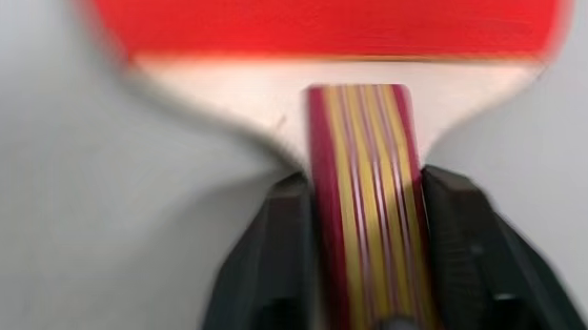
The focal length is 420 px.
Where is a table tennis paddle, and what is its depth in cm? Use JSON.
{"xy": [242, 0], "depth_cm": 10.3}
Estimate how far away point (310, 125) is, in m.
0.10
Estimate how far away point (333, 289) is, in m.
0.08
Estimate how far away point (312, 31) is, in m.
0.10
